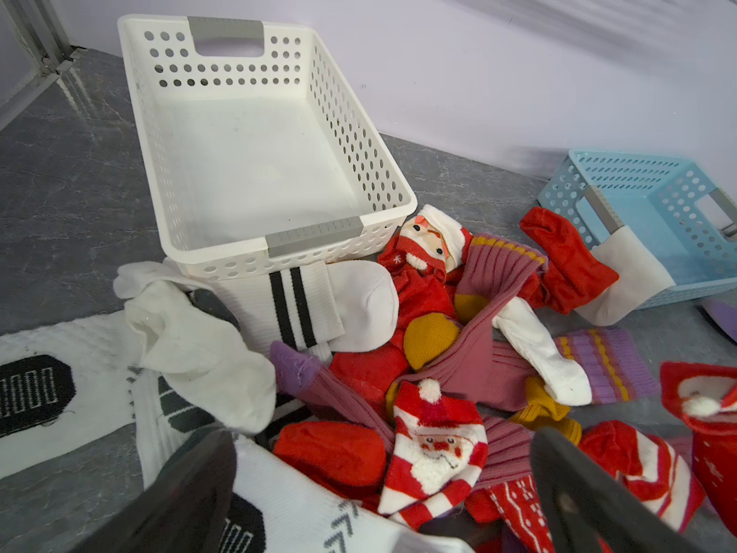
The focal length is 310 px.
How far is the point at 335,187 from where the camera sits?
0.384 m

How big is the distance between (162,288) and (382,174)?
21.9 cm

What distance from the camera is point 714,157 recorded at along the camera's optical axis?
505 mm

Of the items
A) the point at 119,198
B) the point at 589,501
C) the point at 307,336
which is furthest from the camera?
the point at 119,198

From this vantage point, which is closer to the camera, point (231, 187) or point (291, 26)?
point (231, 187)

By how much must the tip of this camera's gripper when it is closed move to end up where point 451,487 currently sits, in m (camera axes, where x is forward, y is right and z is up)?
(0.125, 0.057, -0.091)

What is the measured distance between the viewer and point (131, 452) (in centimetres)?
22.4

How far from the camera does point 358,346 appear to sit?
26.9 centimetres

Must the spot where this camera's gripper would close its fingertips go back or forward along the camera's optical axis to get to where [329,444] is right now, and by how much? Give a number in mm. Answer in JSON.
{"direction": "forward", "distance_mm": 109}

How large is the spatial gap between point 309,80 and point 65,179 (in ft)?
0.973

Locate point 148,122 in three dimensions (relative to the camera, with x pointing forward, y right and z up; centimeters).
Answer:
(28.0, -19.6, 12.8)

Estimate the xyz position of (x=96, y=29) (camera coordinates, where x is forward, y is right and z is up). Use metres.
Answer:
(0.405, -0.350, 0.298)

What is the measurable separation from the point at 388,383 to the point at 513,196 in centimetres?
35.2

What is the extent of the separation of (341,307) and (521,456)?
0.611 feet

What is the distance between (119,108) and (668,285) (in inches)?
25.09

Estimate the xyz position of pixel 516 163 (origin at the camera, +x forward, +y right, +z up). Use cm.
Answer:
(52.9, 25.6, 18.3)

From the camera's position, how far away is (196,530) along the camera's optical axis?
84 millimetres

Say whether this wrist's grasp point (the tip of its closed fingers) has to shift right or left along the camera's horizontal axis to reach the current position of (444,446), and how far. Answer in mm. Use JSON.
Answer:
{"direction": "right", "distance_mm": 54}

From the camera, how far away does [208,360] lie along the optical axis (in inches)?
8.69

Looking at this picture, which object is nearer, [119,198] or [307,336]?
[307,336]

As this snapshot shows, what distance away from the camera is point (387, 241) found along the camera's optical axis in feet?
1.102

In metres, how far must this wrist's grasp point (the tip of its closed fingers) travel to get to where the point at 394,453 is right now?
0.134

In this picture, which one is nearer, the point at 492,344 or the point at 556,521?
the point at 556,521

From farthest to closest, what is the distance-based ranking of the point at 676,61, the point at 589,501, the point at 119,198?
the point at 676,61 → the point at 119,198 → the point at 589,501

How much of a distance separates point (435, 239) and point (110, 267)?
307 mm

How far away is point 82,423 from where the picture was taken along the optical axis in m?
0.221

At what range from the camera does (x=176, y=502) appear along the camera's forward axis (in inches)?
2.92
